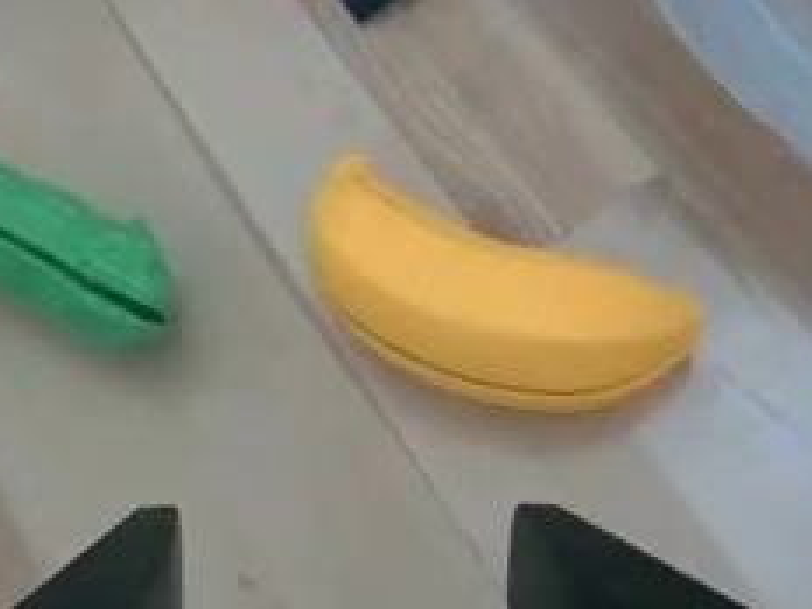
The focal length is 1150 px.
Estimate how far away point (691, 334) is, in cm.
24.6
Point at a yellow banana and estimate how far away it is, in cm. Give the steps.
Pixel: (537, 330)
Edge pixels: (312, 236), (657, 380)
Span in pixels = sqrt((657 - 312)^2 + (380 - 236)^2) = 374 px
Actual span ≈ 8.3 cm
Distance from the camera = focal length * actual span / span in pixels = 1150 * 8.3 / 374 = 25.5 cm
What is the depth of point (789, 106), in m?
0.225
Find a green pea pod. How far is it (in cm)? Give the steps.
Pixel: (71, 257)
Edge pixels: (0, 289), (60, 191)
Span in pixels = sqrt((60 - 0)^2 + (289 - 191)^2) = 115 px
Actual span ≈ 3.0 cm
Distance from the camera = focal length * actual span / span in pixels = 1150 * 3.0 / 115 = 30.0 cm
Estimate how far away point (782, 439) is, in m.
0.247
